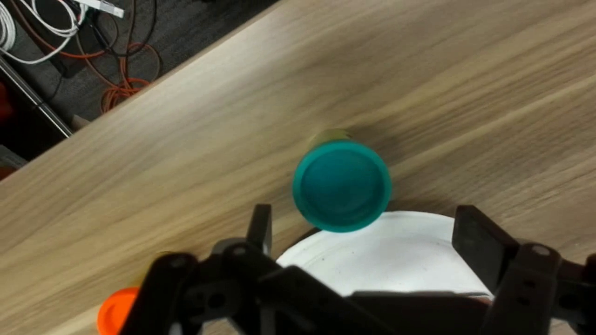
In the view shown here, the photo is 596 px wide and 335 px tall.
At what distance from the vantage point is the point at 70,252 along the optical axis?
0.260 metres

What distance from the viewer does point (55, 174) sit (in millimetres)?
238

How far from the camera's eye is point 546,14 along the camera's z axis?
19.0 cm

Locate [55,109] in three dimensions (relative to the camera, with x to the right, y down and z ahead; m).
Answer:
(-0.927, -0.229, 1.299)

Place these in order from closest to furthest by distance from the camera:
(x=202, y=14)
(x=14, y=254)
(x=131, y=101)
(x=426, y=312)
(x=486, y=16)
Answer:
(x=426, y=312), (x=486, y=16), (x=131, y=101), (x=14, y=254), (x=202, y=14)

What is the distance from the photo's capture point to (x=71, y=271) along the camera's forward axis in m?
0.266

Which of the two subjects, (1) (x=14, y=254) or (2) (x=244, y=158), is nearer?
(2) (x=244, y=158)

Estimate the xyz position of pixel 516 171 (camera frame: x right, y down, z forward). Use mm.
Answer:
(142, 1, 223)

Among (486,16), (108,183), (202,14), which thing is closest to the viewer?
(486,16)

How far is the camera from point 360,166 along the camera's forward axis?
0.174 m

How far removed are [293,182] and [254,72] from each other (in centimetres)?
7.8

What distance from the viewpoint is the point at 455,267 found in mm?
239

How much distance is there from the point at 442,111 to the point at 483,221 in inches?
3.71

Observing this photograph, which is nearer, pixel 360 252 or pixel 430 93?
pixel 430 93

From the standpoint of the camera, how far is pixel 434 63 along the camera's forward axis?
0.202 meters

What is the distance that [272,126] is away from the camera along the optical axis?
0.219 m

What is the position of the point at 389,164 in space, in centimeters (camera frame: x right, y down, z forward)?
(5.9, -0.3, 22.5)

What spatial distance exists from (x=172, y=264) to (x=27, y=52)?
1.537 metres

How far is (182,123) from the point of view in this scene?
0.221 meters

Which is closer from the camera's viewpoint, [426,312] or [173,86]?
[426,312]

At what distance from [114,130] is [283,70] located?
119 mm

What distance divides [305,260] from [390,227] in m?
0.062

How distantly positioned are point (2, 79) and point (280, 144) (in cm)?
147.1
